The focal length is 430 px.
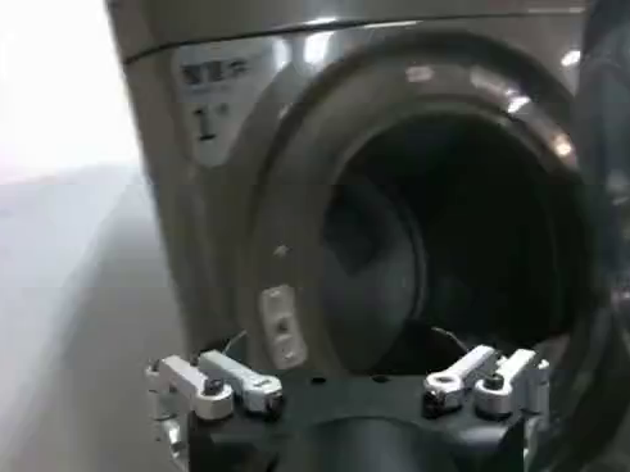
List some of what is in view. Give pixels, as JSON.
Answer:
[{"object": "dark drum", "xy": [452, 243]}]

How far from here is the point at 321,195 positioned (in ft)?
1.450

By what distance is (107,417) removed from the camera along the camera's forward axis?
1.013 m

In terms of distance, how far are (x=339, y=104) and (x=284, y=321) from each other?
0.766 feet

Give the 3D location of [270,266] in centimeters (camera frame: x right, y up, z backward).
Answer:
(-4.5, -3.1, -43.0)

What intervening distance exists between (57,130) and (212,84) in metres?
0.861

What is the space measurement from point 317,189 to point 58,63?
1021 millimetres

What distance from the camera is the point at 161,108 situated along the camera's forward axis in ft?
1.400

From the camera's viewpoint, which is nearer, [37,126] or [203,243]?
[203,243]

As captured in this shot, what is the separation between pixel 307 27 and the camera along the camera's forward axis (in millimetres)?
455

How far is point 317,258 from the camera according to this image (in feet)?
1.483

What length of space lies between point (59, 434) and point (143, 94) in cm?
91.0

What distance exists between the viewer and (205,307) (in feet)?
1.396

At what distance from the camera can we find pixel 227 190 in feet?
1.398

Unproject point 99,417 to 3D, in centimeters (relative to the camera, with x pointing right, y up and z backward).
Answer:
(-51.2, -43.2, -100.7)

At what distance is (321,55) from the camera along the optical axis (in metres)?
0.455

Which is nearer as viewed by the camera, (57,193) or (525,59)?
(525,59)

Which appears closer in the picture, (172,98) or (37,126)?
(172,98)
